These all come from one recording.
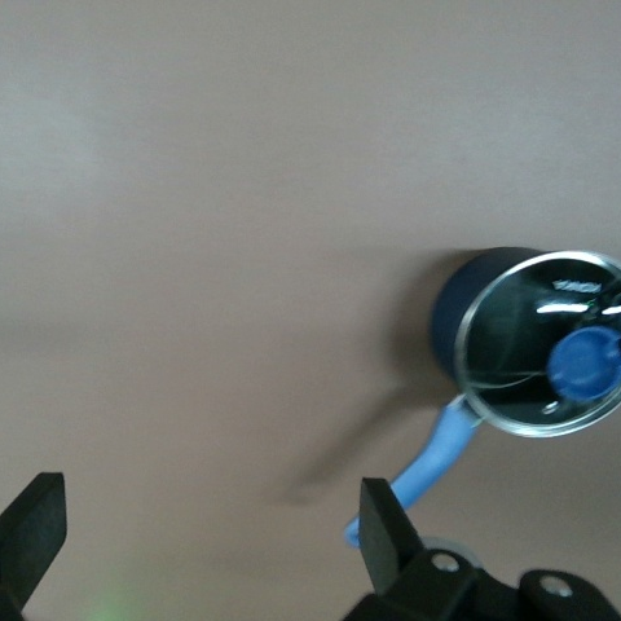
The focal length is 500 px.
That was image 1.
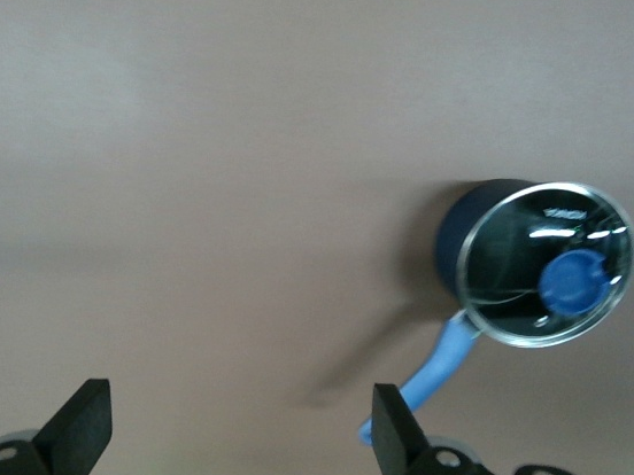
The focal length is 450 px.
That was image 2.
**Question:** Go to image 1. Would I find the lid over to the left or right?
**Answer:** Right.

